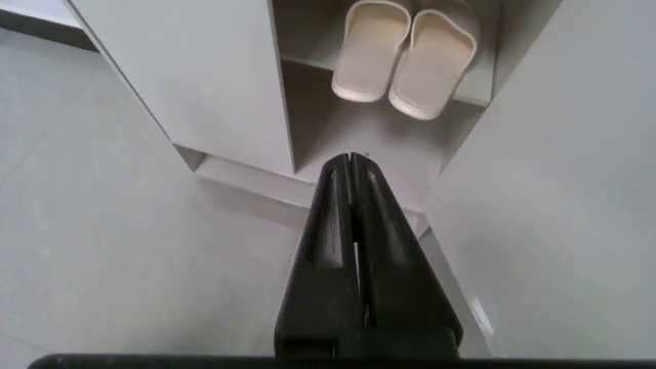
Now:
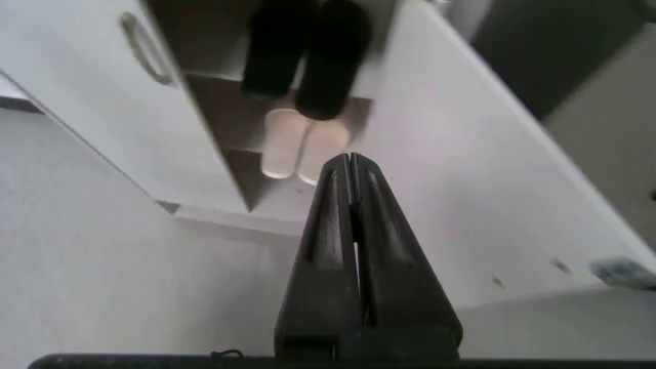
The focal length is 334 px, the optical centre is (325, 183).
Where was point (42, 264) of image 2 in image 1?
[39, 211]
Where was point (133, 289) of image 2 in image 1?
[137, 254]
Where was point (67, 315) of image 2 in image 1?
[54, 275]
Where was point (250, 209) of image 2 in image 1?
[296, 169]
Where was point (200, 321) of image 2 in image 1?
[213, 306]
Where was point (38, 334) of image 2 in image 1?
[17, 294]
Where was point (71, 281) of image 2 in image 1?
[67, 235]
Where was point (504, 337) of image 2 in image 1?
out of view
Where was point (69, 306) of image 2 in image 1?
[58, 265]
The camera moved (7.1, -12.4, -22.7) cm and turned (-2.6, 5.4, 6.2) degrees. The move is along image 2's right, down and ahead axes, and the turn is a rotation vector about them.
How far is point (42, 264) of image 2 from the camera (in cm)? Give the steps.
In image 1: (39, 211)
Lens distortion: small
Without the rotation = (39, 211) rotated by (2.6, -5.4, -6.2) degrees = (-14, 233)
Parallax in x = -14 - 42 = -56 px
Pixels from centre = -14 - 325 = -339 px
Depth = (focal length · move right - pixels from centre · move ahead) / parallax = (334 · 7.1 - (-339) · (-22.7)) / (-56) = (2371.4 - 7695.3) / (-56) = -5323.9 / (-56) = 95.1 cm
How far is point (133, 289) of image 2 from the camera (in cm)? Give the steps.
In image 1: (137, 254)
Lens distortion: small
Without the rotation = (137, 254) rotated by (2.6, -5.4, -6.2) degrees = (104, 265)
Parallax in x = 104 - 133 = -29 px
Pixels from centre = 104 - 325 = -221 px
Depth = (focal length · move right - pixels from centre · move ahead) / parallax = (334 · 7.1 - (-221) · (-22.7)) / (-29) = (2371.4 - 5016.7) / (-29) = -2645.3 / (-29) = 91.2 cm
